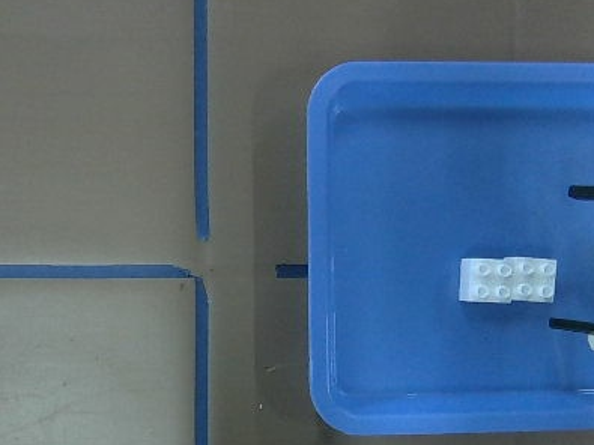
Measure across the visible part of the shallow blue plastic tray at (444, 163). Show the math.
True size ~ 26.5 cm
Opposite edges: (502, 63), (502, 430)
Size in pixels = 430 - 63 = 367 px
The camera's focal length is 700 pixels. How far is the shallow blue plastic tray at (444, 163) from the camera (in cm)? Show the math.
Distance = focal length * true size / size in pixels = 700 * 26.5 / 367 = 50.5 cm
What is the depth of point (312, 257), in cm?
49.4
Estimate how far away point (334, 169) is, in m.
0.52
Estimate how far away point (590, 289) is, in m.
0.54
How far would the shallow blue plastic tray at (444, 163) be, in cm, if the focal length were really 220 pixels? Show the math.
Distance = focal length * true size / size in pixels = 220 * 26.5 / 367 = 15.9 cm
